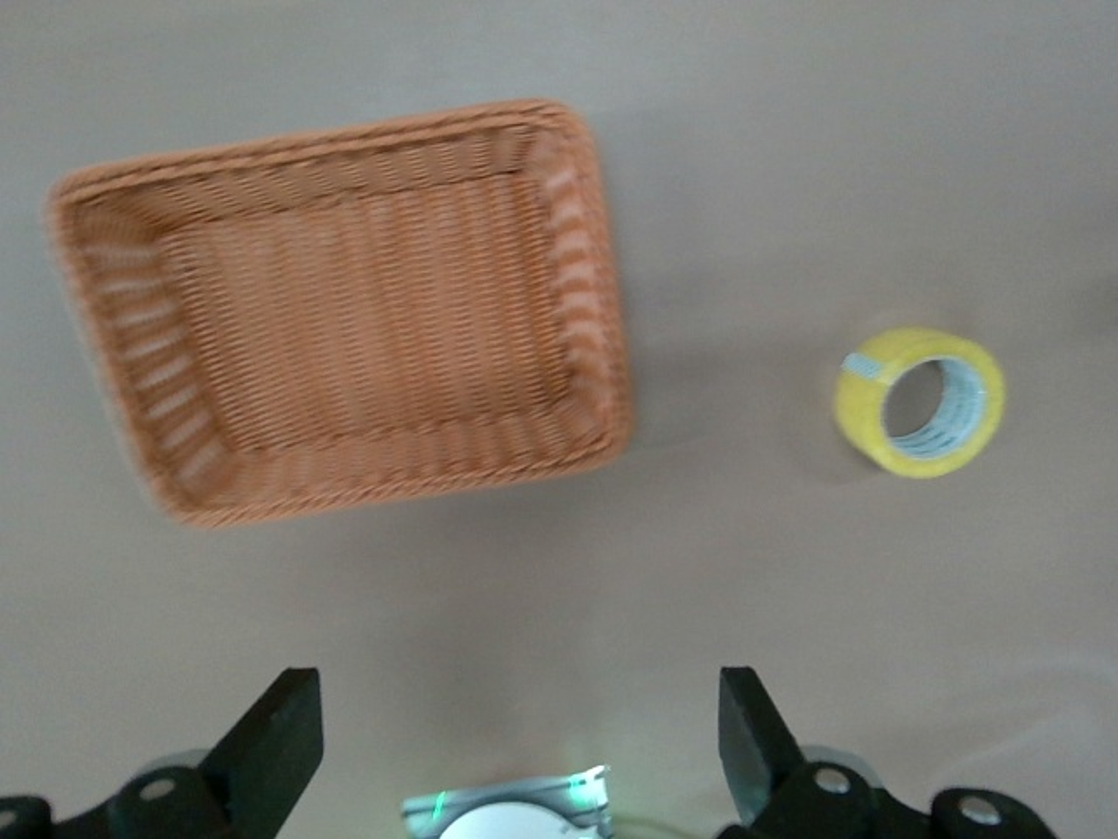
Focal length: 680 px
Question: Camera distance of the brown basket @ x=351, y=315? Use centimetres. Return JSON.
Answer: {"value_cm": 49.6}

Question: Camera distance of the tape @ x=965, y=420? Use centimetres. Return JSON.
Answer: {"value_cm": 51.7}

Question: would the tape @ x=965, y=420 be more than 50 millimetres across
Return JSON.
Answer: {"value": true}

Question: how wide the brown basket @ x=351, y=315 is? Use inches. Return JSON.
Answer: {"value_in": 9.5}

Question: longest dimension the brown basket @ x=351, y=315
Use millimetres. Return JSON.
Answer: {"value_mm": 342}

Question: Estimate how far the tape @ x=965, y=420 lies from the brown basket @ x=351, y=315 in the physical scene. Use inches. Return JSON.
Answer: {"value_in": 18.5}

